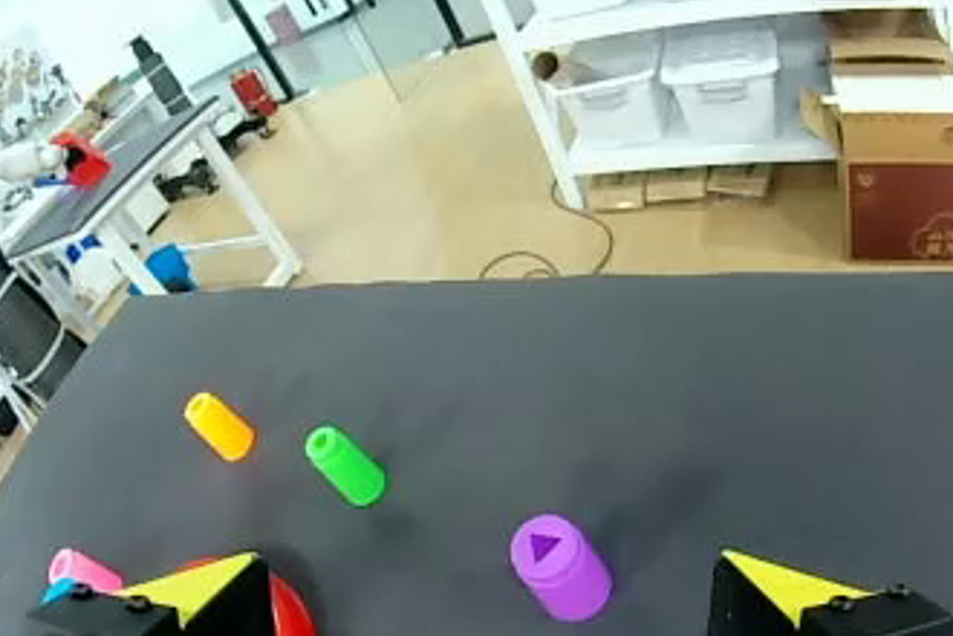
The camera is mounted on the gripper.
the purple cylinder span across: 1.3 in
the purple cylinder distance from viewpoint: 9.6 in
